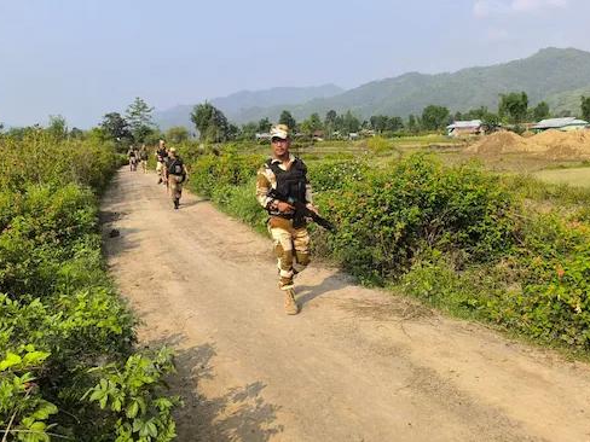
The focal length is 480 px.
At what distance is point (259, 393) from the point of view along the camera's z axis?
4.07 metres

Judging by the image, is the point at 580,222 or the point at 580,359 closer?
the point at 580,359

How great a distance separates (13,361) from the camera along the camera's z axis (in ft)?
7.14

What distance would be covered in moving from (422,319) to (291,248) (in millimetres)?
1701

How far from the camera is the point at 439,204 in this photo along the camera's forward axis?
268 inches

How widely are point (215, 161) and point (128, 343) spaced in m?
13.7

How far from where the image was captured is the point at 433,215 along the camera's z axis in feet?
22.5

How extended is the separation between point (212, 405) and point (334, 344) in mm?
1514

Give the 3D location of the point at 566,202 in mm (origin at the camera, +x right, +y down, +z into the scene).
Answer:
(7006, -486, 12988)

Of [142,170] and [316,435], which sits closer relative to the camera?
[316,435]

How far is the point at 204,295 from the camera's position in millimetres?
6605

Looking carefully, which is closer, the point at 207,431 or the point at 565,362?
the point at 207,431

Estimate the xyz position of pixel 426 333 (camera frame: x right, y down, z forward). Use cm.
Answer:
(136, 118, 513)

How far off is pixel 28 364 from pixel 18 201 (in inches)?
290

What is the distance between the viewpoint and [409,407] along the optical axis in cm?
383

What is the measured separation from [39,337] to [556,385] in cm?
395

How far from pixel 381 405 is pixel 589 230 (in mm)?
3387

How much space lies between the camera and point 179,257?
8.73 m

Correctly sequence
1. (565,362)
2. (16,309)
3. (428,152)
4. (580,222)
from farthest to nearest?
1. (428,152)
2. (580,222)
3. (565,362)
4. (16,309)

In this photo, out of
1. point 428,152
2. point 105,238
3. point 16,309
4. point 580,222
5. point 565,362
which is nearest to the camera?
point 16,309

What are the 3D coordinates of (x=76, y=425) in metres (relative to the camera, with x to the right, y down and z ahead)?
(-1.25, 1.18, 2.69)

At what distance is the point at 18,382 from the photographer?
210cm

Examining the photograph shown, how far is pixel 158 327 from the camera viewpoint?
218 inches
